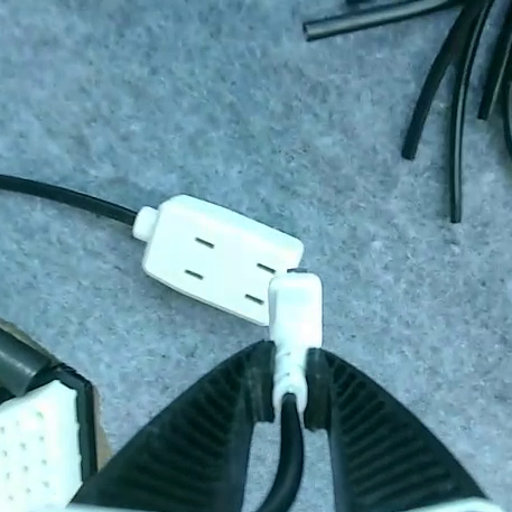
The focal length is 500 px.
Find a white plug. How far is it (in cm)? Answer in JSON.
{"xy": [210, 252], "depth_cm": 16.6}
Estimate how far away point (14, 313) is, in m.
0.194
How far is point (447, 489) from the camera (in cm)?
8.4
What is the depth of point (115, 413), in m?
0.207
